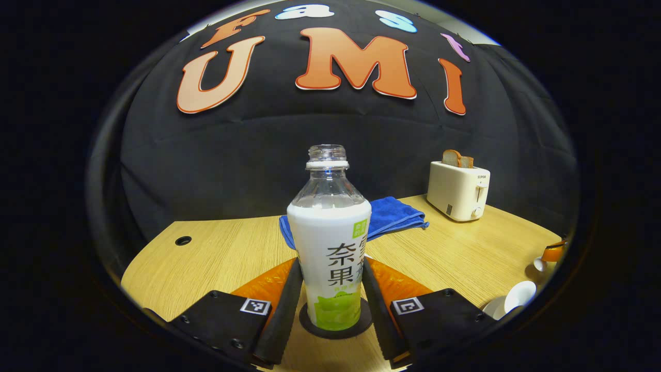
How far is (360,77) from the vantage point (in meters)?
0.358

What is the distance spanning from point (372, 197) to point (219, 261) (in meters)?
0.475

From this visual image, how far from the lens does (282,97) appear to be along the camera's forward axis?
0.349 metres

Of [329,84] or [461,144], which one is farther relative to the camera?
[461,144]

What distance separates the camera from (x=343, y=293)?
0.335 ft

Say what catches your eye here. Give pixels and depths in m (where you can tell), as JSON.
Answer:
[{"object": "bottle", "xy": [330, 248], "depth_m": 0.091}, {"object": "dark round coaster", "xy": [336, 334]}]

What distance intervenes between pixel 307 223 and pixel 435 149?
0.605m

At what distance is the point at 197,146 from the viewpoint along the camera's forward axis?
336mm

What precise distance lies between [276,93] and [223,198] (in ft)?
1.194

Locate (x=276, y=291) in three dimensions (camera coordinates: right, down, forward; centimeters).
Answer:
(-3.3, 7.2, 7.9)

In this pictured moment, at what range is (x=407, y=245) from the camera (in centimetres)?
29.3

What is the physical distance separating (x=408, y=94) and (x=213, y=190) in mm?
683

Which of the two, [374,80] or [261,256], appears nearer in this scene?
[261,256]

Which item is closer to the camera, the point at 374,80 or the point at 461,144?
the point at 374,80

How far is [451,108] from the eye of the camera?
0.433m

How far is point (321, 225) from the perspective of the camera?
0.288 ft

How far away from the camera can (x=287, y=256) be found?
0.950 ft

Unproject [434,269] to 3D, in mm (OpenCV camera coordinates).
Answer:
(178, 156, 210)
